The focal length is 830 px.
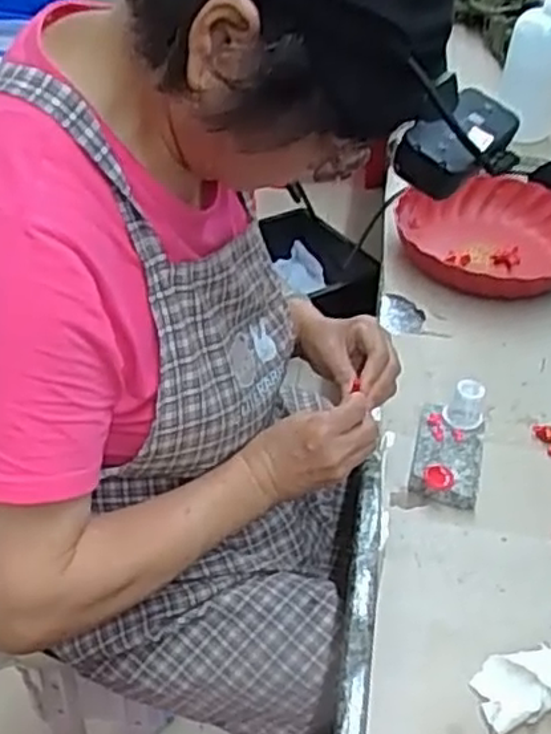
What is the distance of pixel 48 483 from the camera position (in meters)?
0.544

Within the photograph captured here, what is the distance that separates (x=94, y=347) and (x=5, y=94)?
0.176 m

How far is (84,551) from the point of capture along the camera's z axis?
590 mm

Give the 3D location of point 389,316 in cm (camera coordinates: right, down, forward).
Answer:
(13.6, -5.8, 100.5)

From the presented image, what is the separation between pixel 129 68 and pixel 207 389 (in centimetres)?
23.6

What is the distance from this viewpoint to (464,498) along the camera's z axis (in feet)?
2.472

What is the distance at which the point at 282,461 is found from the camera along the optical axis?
693mm

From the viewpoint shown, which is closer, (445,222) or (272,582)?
(272,582)

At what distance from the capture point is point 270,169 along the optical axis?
598mm

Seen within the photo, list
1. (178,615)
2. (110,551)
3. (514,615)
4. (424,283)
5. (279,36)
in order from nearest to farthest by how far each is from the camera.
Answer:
(279,36) < (110,551) < (514,615) < (178,615) < (424,283)

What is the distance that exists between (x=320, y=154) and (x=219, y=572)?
1.278 feet

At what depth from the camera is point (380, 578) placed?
685 millimetres

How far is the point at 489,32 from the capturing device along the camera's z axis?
71.48 inches

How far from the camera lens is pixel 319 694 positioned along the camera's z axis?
73.1cm

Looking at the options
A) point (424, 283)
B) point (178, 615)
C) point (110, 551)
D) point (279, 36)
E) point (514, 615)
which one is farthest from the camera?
point (424, 283)

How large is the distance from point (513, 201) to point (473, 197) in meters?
0.054

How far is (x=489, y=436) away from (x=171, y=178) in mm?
401

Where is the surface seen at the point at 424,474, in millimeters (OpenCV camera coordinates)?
(138, 100, 764)

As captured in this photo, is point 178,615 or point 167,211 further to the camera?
point 178,615

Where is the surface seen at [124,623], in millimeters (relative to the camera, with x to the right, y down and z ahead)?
(-138, 233, 732)

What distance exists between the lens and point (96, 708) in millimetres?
990

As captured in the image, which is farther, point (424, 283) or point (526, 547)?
point (424, 283)

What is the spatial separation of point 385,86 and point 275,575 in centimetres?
44.9
